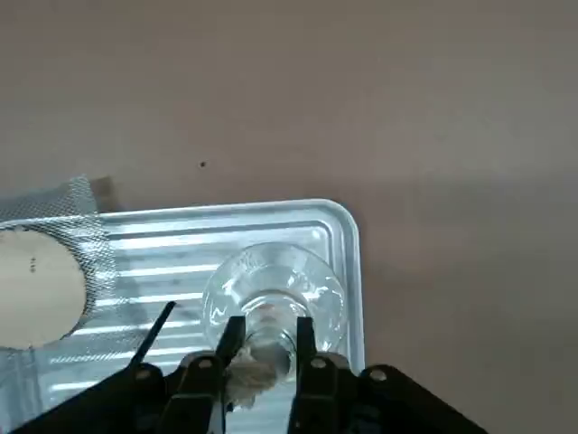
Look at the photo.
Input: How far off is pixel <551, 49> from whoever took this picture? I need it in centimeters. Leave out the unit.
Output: 24
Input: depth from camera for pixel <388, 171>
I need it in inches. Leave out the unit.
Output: 10
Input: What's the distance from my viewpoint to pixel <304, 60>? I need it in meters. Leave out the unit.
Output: 0.24
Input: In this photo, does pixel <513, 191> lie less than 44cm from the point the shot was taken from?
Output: yes
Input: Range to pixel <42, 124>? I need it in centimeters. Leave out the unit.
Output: 24
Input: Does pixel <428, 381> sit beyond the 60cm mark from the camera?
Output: no
